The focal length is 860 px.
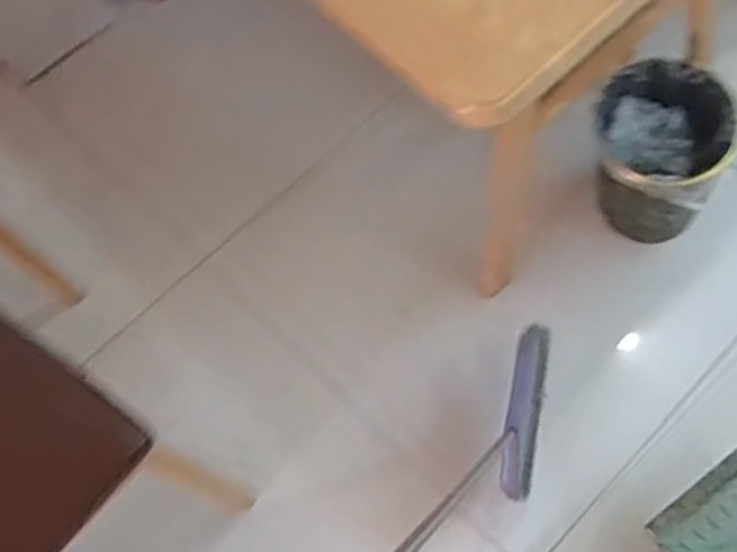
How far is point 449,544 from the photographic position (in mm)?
1307

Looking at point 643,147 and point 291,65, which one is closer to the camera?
point 643,147

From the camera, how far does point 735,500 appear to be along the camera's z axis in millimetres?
1126

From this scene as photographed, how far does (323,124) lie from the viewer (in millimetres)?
1531

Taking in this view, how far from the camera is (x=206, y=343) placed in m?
1.490

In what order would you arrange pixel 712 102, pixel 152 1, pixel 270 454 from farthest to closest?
1. pixel 152 1
2. pixel 270 454
3. pixel 712 102

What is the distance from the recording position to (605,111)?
1334 millimetres

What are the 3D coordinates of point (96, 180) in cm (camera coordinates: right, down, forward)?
(-47.0, -16.8, 164.7)

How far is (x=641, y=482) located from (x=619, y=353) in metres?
0.226

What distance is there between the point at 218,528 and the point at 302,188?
571mm

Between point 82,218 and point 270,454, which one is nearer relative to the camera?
point 270,454

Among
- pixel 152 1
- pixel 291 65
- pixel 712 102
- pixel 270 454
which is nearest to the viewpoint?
pixel 712 102

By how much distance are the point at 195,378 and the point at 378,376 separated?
0.970 feet

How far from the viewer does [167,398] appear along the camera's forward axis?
4.790 ft

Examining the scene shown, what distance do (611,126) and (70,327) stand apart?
37.49 inches

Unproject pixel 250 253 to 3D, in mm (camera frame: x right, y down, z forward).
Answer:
(-194, -38, 1534)

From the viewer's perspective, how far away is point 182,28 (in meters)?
1.681

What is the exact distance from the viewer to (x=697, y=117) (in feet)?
4.293

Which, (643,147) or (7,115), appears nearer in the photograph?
(643,147)

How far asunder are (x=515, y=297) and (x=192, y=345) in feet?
1.771

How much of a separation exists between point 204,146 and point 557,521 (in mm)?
894

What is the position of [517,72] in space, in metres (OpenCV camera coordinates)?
(0.143, -0.196, 0.819)

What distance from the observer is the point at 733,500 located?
1126mm
